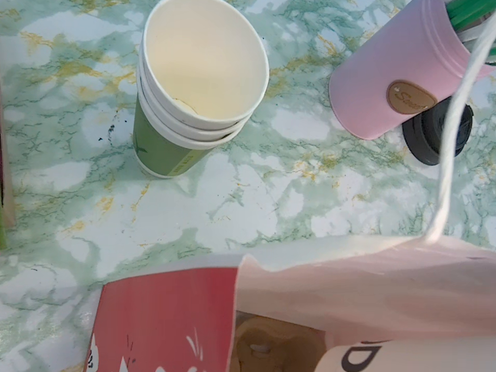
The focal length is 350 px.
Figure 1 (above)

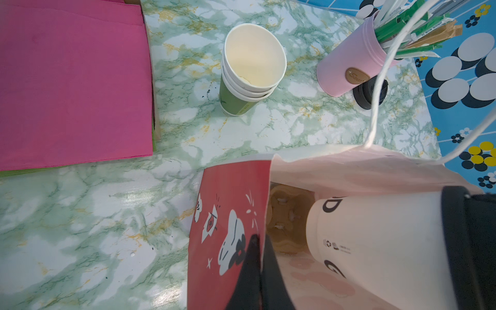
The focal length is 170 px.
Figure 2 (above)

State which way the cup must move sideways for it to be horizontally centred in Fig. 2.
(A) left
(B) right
A
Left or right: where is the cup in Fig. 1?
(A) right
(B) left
A
